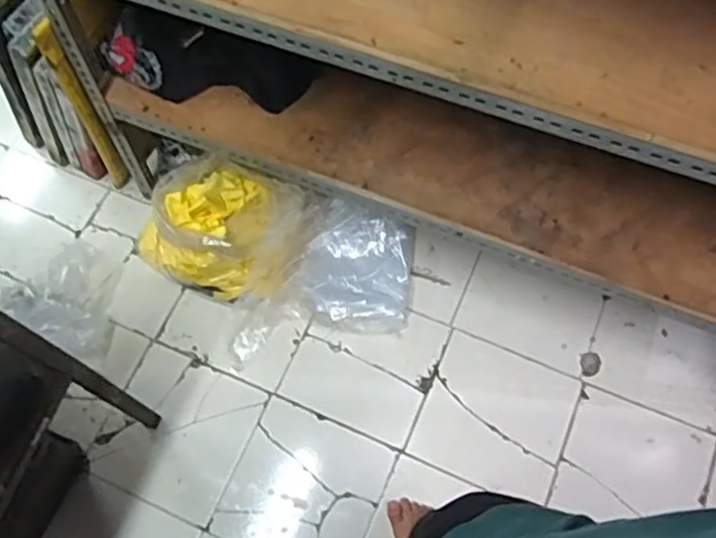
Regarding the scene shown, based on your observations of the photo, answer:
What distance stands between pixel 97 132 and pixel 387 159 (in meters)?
0.636

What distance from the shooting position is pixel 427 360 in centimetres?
149.8

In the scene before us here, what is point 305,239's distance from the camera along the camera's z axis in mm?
1548

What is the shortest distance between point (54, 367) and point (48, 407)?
0.066 meters

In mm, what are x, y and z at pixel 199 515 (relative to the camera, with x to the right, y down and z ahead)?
(-327, 509, 1404)

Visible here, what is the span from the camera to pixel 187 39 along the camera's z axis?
1242mm

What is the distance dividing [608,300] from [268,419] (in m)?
0.803

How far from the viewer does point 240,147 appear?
1.269m

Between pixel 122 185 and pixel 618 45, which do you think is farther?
pixel 122 185

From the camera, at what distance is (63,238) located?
1.652 m

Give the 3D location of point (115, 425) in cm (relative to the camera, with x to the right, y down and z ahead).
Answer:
(-52.5, 33.8, 147.1)

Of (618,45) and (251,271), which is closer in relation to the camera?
(618,45)

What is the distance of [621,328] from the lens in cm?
152.1

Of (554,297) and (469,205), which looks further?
(554,297)

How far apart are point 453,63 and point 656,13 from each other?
0.274 m

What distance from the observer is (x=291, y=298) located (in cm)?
152.8

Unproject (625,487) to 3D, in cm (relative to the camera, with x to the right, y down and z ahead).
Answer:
(54.6, 44.7, 139.0)

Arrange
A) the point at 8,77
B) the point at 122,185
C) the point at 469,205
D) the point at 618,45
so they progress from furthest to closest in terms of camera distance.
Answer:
1. the point at 122,185
2. the point at 8,77
3. the point at 469,205
4. the point at 618,45

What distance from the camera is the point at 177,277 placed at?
151.9 centimetres

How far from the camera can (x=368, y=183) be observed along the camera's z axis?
47.20 inches

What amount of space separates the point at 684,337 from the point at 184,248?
1.101 metres

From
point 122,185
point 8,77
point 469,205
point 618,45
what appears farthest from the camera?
point 122,185

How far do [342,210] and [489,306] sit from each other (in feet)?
1.305
